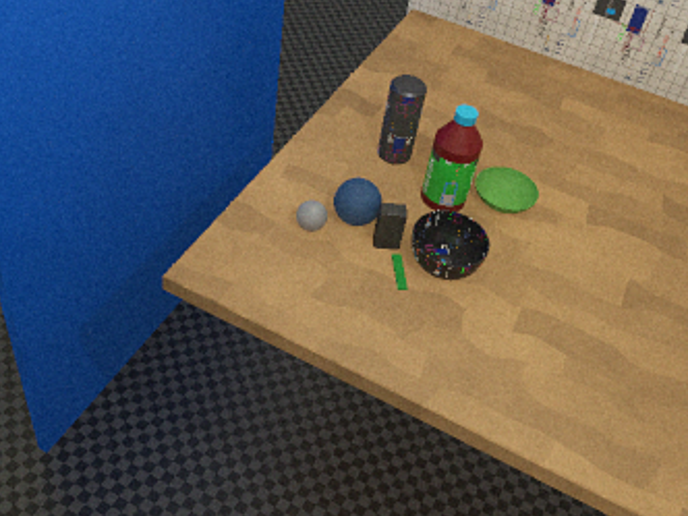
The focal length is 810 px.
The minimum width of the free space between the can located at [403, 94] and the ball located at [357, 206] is 100 millimetres.
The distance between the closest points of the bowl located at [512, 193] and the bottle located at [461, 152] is 9 millimetres.
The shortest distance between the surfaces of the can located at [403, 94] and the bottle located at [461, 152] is 51 millimetres.
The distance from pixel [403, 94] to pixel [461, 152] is 123 millimetres.
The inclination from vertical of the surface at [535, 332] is 90 deg.
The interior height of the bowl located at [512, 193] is 26 millimetres.
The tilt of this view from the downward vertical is 43 deg.
